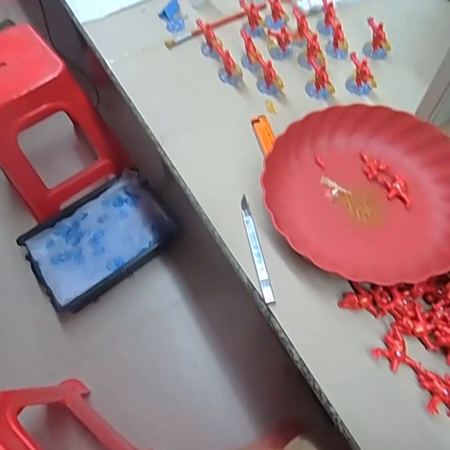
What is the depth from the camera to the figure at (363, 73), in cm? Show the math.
Edge pixels: (355, 52), (355, 94)
Actual size across the view ≈ 6.2 cm
Apparent size = 94 - 52 = 42 px
Focal length ≈ 380 px
Distance from the camera = focal length · actual size / apparent size = 380 · 6.2 / 42 = 56.1 cm
